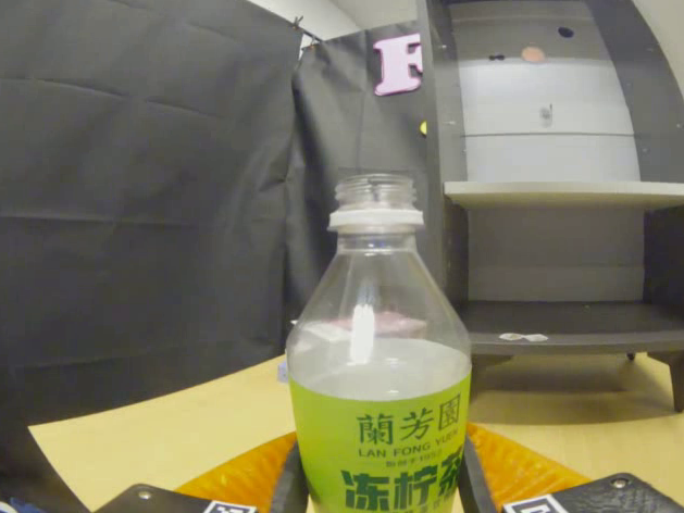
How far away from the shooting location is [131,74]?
0.810m

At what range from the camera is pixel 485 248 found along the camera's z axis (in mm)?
696

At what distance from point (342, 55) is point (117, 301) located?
1.467 metres

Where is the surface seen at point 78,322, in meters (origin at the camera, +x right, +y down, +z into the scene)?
(-0.724, 0.206, 0.734)

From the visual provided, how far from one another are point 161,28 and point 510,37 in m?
1.143

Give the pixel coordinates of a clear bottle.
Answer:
(378, 362)

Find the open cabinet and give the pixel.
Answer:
(563, 179)

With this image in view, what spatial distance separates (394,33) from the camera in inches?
50.75

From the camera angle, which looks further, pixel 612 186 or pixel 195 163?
pixel 195 163

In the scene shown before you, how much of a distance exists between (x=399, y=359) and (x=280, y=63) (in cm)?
165.6

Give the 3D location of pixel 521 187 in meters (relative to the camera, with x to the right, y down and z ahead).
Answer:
(0.224, -0.098, 0.387)

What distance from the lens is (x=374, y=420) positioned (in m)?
0.089

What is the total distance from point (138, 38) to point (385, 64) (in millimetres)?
1007

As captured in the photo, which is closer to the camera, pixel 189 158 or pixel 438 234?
pixel 438 234

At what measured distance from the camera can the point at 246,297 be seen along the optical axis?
1148 millimetres

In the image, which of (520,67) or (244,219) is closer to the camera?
(520,67)

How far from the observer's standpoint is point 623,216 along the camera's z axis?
54.5 cm

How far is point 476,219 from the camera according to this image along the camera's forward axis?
70.1 cm

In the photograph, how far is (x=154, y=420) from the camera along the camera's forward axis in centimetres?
44.0
